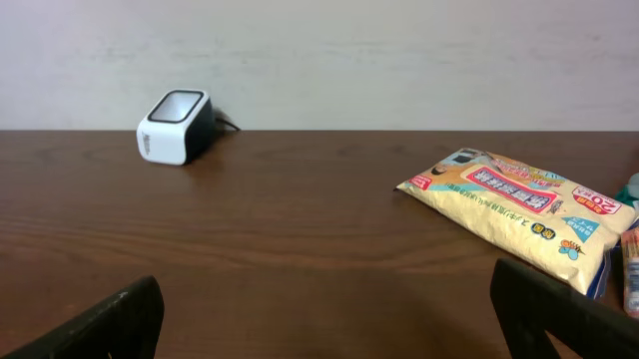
**Question:** Determine if the end effector, advanced 12cm along its pointing direction, would still be short of the wipes packet at pixel <551, 220>.
A. Yes
B. No
**Answer:** A.

**Question:** Left or right: where is the wipes packet at pixel <551, 220> relative to the jaws?
A. right
B. left
**Answer:** A.

